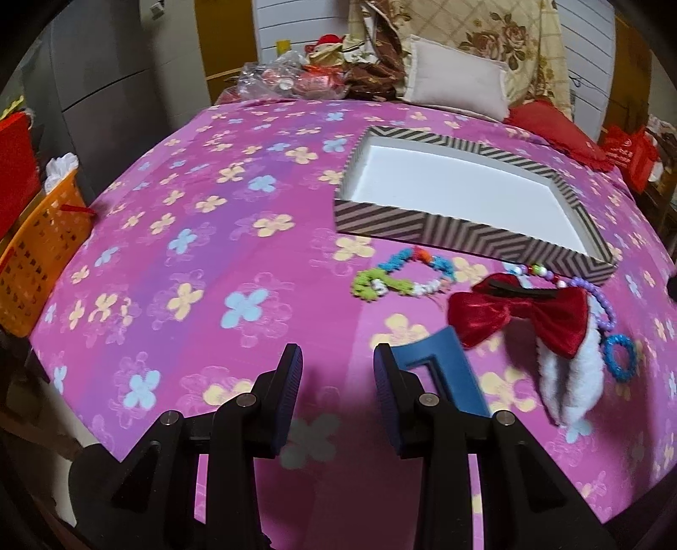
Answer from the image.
What distance separates the spot at (495, 316) from the camera?
A. 0.265 metres B. 0.084 metres C. 0.149 metres D. 0.471 metres
Answer:
C. 0.149 metres
Looking at this photo, what's the depth of the spot at (489, 105)?
A. 0.647 metres B. 1.282 metres
Answer:
A. 0.647 metres
Give the 3D distance separating the spot at (447, 381) and the spot at (495, 316).
A. 0.057 metres B. 0.032 metres C. 0.102 metres
Answer:
A. 0.057 metres
How far from the camera would you say the spot at (447, 381) is?
A. 0.482 metres B. 0.925 metres C. 0.131 metres D. 0.251 metres
Answer:
C. 0.131 metres
Is the spot at (500, 418) nearer to the camera than the spot at (555, 366), or the other way round?
A. the spot at (500, 418) B. the spot at (555, 366)
Answer:
A. the spot at (500, 418)
